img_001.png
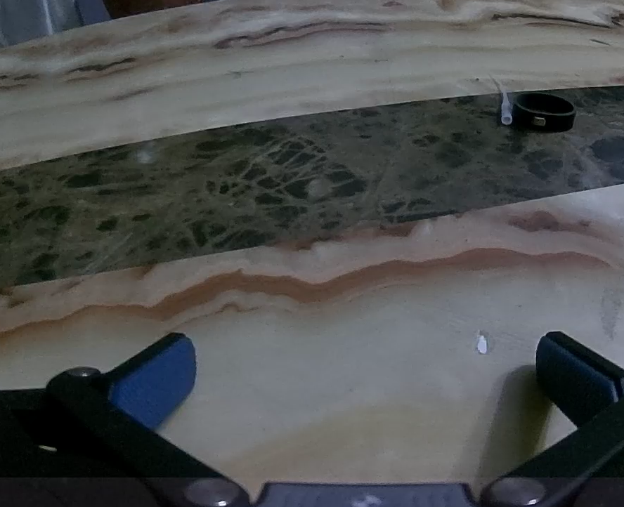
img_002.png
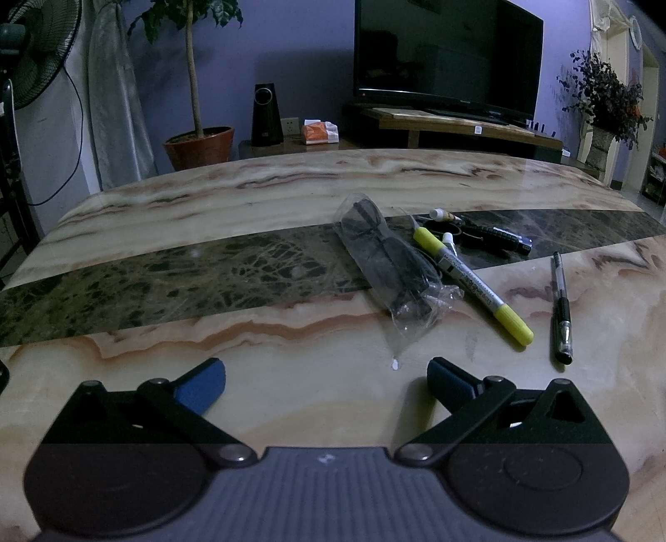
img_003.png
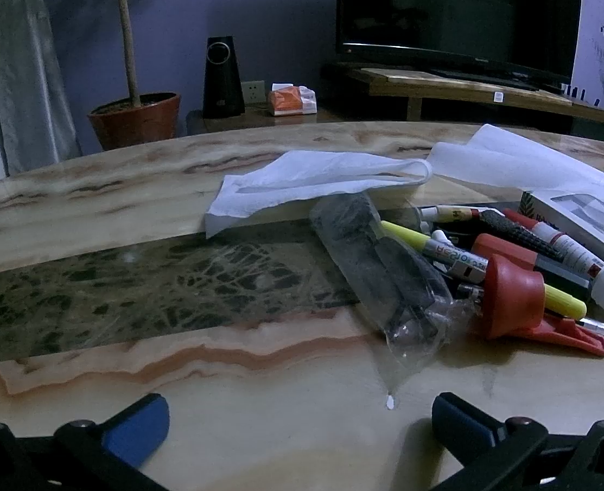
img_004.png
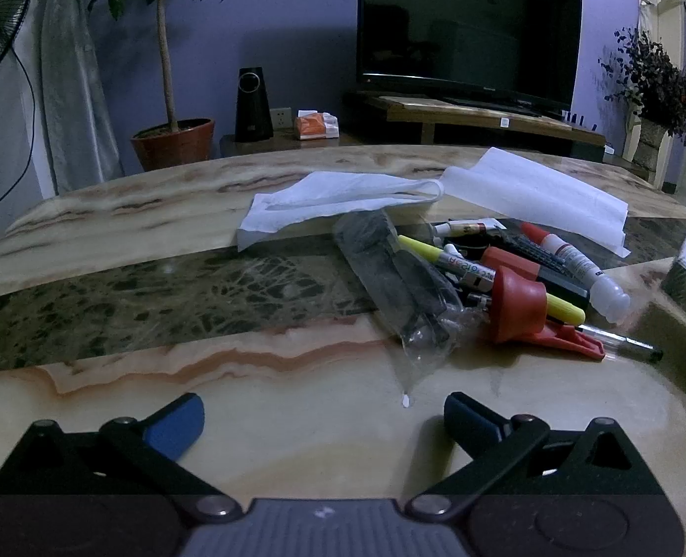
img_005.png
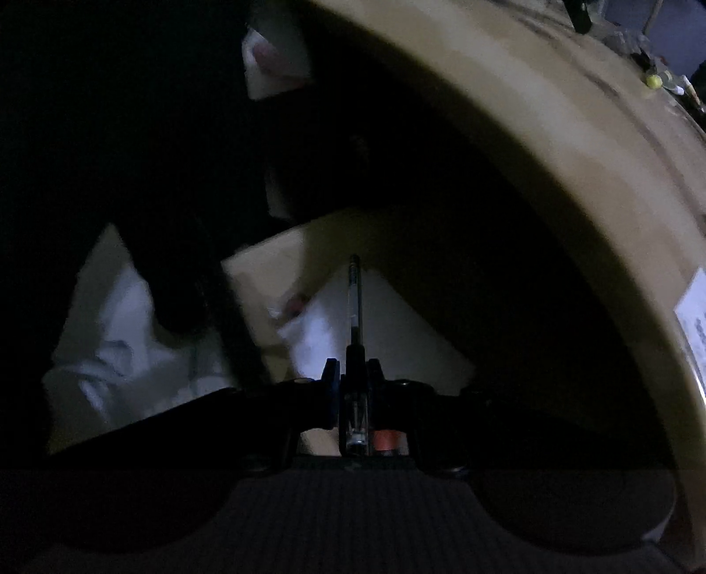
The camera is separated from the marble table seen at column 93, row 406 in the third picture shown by 15.0 centimeters.
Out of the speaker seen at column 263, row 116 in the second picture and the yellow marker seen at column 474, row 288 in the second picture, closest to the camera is the yellow marker.
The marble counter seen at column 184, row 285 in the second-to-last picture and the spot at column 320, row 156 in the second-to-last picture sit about 32.4 centimeters from each other.
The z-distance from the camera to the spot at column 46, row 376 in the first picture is 16.2 centimeters.
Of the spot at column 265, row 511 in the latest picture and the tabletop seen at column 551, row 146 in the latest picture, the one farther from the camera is the tabletop seen at column 551, row 146 in the latest picture.
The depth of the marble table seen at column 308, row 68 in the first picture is 33.1 centimeters.
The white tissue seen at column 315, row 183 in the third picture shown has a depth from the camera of 29.4 centimeters.
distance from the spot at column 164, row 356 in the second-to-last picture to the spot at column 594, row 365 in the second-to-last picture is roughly 24.4 centimeters
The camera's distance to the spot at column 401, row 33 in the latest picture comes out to 11.5 centimeters.
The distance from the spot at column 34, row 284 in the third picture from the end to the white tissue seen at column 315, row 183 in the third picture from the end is 21.2 centimeters.
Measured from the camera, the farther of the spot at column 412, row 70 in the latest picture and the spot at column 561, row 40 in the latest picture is the spot at column 561, row 40 in the latest picture.
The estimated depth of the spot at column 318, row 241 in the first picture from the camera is 20.3 centimeters.
